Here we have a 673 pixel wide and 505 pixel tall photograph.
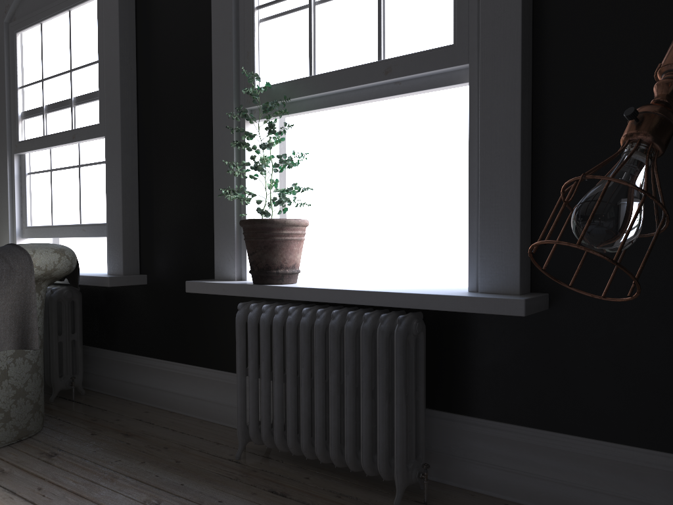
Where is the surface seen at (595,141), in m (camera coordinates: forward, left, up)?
(2.33, -1.04, 0.49)

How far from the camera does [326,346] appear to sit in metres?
2.79

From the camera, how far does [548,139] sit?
8.00 feet

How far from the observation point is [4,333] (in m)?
3.02

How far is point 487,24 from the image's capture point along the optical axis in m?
2.43

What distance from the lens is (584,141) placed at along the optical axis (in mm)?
2353

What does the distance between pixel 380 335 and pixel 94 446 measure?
1854mm

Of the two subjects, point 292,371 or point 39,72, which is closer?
point 292,371

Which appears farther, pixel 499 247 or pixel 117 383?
pixel 117 383

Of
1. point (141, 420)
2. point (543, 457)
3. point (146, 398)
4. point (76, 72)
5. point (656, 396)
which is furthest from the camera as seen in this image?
point (76, 72)

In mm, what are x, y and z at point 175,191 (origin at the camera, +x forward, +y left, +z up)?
(3888, 1072, 488)

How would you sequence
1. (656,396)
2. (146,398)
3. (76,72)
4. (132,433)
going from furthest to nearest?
(76,72), (146,398), (132,433), (656,396)

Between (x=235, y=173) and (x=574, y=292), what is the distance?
5.97 feet

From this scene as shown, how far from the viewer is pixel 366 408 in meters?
2.57

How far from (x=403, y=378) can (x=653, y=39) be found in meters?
1.63

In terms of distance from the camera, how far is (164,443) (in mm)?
3297

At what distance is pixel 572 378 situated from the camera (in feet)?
7.92

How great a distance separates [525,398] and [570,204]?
2.79 ft

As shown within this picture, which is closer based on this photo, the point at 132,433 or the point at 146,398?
the point at 132,433

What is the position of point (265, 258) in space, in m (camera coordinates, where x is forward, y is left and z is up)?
(3.02, 0.37, 0.03)

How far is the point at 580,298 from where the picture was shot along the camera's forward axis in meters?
2.38

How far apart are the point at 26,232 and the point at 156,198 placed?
5.70ft

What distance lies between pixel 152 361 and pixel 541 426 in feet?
8.81
